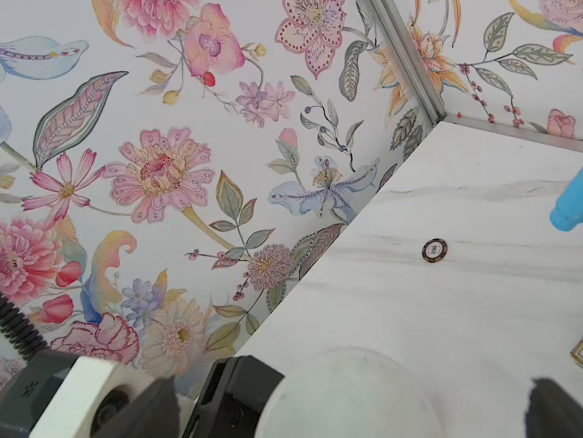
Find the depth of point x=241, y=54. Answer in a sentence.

In camera coordinates, point x=241, y=54 has a depth of 26.0 in.

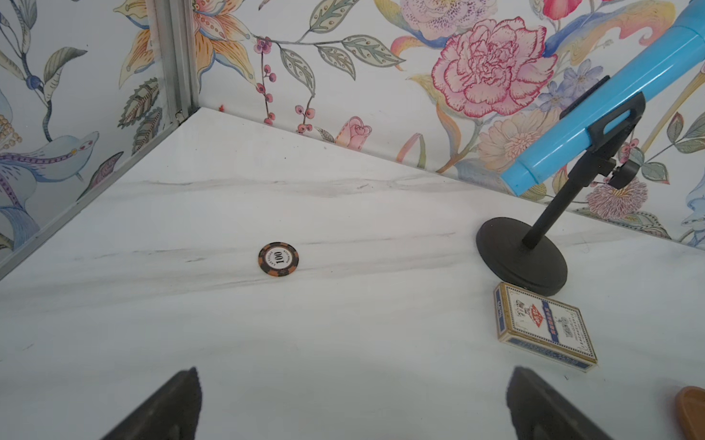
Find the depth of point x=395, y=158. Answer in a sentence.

In camera coordinates, point x=395, y=158 has a depth of 21.6 in.

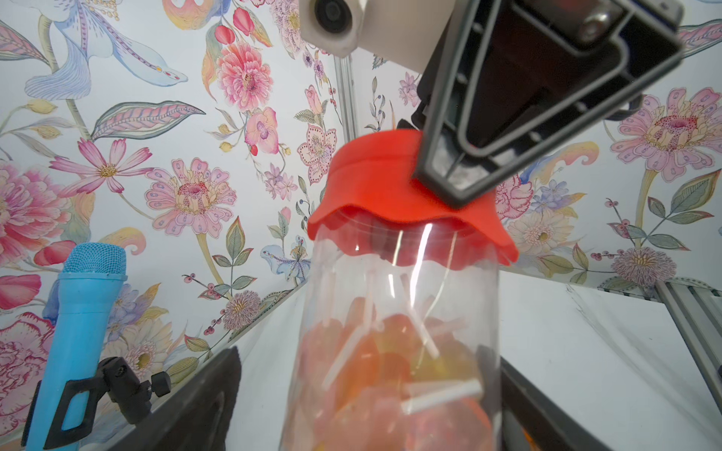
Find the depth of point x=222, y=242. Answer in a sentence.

In camera coordinates, point x=222, y=242 has a depth of 20.7 in.

